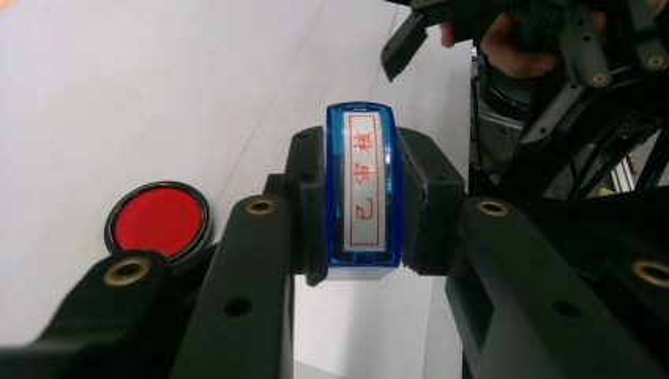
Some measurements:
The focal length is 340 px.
From the camera, how far is the rectangular stamp @ (363, 193), in cm? Tell me briefly. Around 10.1 cm.
So how far away from us is the spot at (11, 256) in this picture, in cm? Tell me briefly. Close to 22.3 cm.
What is the distance between the camera and the spot at (270, 210), in cm? Tell me briefly. Estimated at 7.9 cm.
Camera distance of the spot at (625, 43), in cm? Tell me briefly. 17.3 cm or so.
